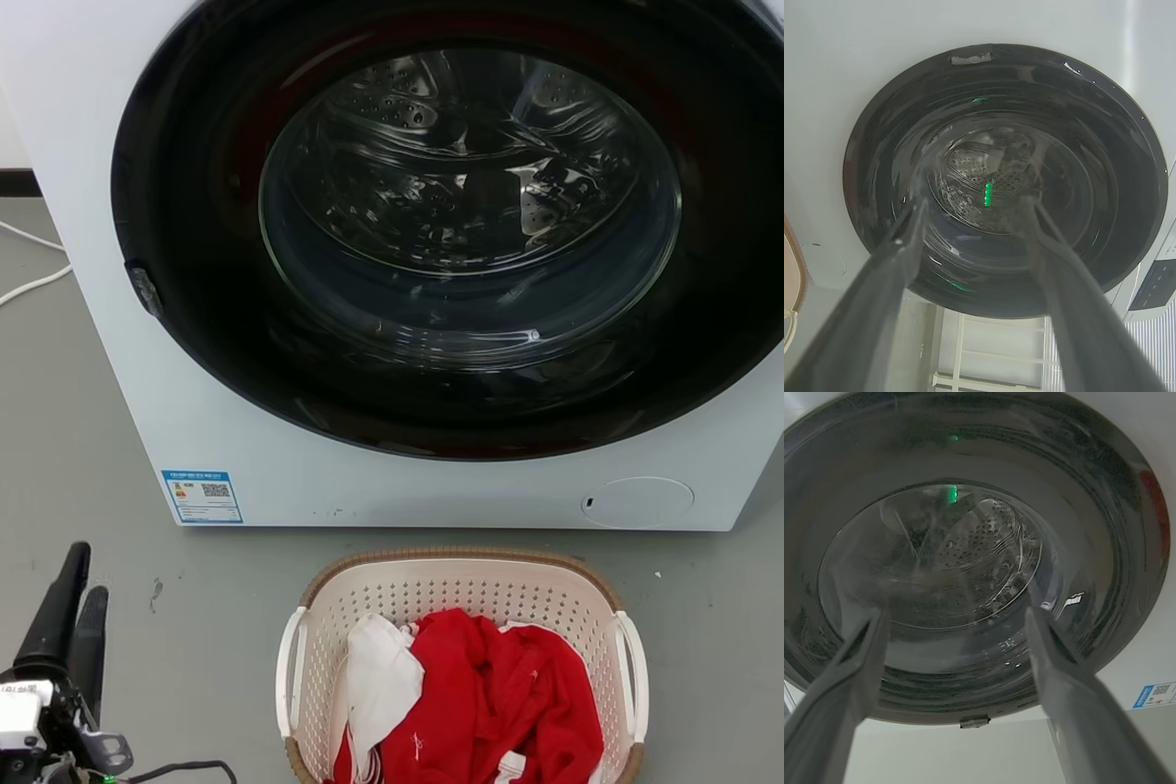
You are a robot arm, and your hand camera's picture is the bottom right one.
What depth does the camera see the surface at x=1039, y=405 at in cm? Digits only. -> 29.6
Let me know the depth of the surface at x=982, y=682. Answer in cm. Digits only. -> 55.1
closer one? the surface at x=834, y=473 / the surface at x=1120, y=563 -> surface at x=834, y=473
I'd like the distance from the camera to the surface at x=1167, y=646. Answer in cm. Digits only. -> 58.6
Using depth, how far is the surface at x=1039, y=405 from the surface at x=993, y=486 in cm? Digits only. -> 7.6
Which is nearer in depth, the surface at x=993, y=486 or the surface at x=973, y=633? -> surface at x=993, y=486
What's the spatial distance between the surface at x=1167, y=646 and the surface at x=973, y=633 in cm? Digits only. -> 31.5
